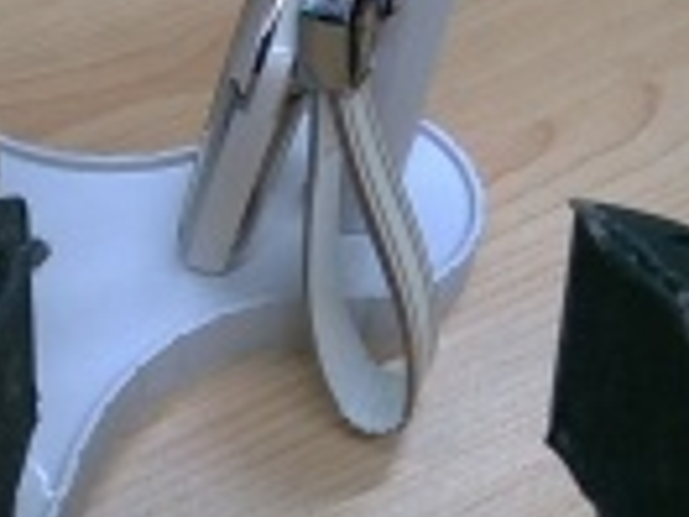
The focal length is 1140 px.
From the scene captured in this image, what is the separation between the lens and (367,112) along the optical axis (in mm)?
192

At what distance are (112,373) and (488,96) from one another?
13.0 centimetres

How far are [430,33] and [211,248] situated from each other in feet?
0.199

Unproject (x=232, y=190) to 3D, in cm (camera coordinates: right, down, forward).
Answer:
(-2.1, -1.3, 21.1)

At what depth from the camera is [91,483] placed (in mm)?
210

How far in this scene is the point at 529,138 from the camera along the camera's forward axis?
28.7 cm

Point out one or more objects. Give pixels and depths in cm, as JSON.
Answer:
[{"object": "silver key fob", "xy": [268, 112], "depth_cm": 19.2}]

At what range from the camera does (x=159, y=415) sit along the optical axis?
224 millimetres

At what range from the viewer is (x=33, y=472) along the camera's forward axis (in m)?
0.197

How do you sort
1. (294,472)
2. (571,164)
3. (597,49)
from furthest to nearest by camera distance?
(597,49) > (571,164) > (294,472)

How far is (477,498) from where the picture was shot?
0.735ft

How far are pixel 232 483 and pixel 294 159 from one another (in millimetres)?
72

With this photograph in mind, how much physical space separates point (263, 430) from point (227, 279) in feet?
0.103

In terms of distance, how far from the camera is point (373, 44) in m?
0.188

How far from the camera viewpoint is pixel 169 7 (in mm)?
300

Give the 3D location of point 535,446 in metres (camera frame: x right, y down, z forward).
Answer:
(0.037, 0.037, 0.233)

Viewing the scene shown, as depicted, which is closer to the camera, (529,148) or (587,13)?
(529,148)

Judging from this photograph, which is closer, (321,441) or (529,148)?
(321,441)
